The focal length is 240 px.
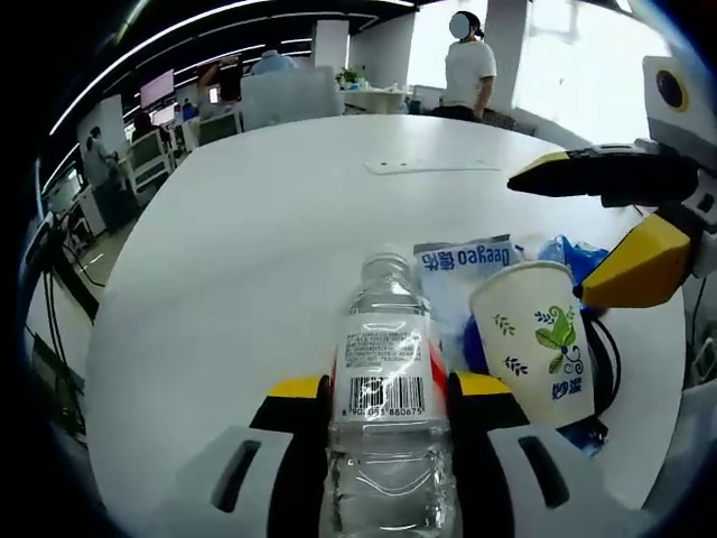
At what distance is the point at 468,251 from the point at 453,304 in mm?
52

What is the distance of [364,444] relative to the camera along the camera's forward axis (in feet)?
0.232

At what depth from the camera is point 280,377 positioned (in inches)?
5.25

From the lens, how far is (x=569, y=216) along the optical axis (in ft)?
1.085

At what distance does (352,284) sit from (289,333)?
6.4cm

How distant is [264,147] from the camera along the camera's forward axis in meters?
0.458

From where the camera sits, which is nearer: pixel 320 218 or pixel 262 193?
pixel 320 218

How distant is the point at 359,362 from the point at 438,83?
13.238 feet

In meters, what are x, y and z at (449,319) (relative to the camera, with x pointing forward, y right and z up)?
(0.167, 0.050, -0.032)

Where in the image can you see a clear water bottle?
(382, 381)

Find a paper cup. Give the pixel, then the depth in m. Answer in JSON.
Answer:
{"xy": [537, 339], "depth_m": 0.087}

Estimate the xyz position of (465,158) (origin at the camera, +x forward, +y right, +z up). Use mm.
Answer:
(447, 183, 254)

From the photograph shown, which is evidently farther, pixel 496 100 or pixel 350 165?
pixel 496 100

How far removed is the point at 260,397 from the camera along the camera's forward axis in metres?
0.122

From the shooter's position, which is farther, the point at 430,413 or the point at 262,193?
the point at 262,193

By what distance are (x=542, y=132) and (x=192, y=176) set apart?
276.0 centimetres

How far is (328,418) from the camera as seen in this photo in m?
0.082

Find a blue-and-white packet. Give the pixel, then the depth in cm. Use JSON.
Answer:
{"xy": [465, 263], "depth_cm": 19.4}

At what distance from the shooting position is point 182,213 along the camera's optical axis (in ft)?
0.857

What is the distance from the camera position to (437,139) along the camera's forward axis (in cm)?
54.1
